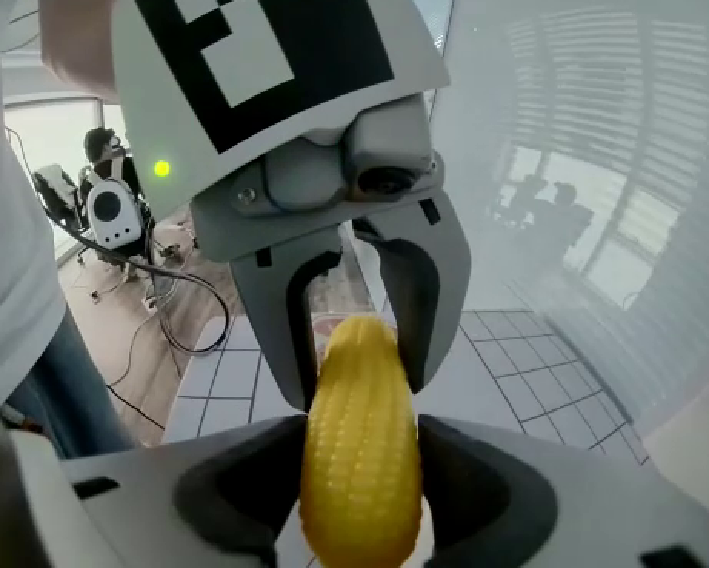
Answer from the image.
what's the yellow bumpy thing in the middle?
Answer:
a corn cob
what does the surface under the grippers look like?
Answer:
it's a white surface with a grid of dark lines, like tiles.
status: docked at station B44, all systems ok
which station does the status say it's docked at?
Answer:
it's docked at station B44.
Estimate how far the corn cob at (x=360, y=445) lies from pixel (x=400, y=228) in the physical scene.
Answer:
8.9 centimeters
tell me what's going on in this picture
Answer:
two grey grippers are holding a yellow corn cob over a white gridded surface, with someone standing at the left and another person sitting in the background.
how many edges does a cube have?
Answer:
twelve
